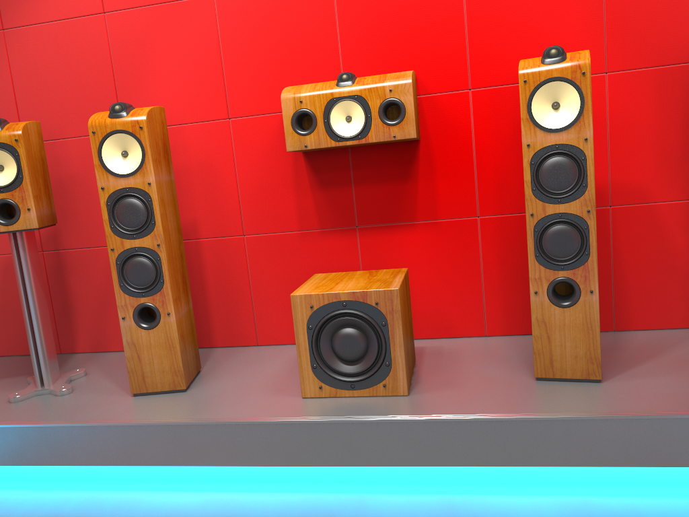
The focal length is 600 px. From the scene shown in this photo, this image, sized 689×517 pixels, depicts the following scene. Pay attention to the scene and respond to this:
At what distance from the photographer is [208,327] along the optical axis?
107 inches

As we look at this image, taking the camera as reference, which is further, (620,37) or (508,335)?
(508,335)

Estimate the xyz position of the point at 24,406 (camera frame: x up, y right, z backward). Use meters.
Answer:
(-0.55, -1.18, -2.20)

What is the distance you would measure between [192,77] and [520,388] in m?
1.80

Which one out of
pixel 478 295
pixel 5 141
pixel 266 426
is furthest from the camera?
pixel 478 295

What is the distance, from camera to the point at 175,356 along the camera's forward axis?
2162mm

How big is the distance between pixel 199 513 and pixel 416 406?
74 centimetres

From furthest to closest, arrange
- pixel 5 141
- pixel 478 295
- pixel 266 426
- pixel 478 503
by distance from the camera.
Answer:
1. pixel 478 295
2. pixel 5 141
3. pixel 266 426
4. pixel 478 503

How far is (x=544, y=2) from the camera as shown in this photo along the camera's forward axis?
2.23 meters

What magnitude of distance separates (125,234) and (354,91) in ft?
3.18

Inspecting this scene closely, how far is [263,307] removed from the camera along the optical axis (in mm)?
2643

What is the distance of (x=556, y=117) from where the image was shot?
1811mm

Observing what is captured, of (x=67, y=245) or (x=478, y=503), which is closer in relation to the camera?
(x=478, y=503)

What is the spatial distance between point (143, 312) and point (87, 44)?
125 centimetres

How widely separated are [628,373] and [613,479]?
35cm

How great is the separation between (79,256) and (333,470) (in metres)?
1.59

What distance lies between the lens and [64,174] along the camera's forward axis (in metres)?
2.71

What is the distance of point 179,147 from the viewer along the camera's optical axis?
102 inches

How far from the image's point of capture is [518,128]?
232cm

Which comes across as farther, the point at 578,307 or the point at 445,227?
the point at 445,227

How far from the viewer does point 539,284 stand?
190 cm

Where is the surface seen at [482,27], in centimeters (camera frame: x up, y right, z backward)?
(88, 53, -228)

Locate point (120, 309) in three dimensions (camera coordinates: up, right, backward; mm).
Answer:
(-184, -802, -2138)
